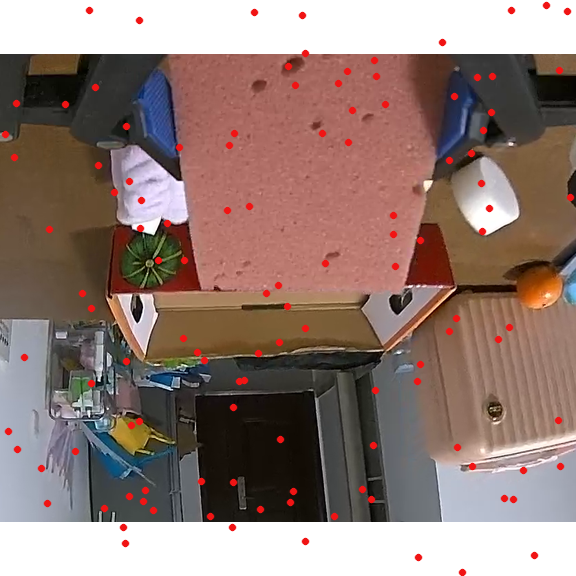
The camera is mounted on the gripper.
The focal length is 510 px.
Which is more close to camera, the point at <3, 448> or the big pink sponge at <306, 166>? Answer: The big pink sponge at <306, 166>.
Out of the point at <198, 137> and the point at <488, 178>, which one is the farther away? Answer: The point at <488, 178>.
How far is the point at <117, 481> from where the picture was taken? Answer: About 279.0 centimetres.
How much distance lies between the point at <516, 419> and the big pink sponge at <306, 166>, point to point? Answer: About 60.5 centimetres.
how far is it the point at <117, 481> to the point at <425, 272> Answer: About 283.5 centimetres.
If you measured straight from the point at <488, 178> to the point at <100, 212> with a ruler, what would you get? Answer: About 33.6 centimetres.
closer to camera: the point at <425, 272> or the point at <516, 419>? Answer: The point at <425, 272>.
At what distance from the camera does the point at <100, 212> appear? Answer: About 43.9 centimetres.
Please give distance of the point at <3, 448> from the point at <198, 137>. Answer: About 158.6 centimetres.
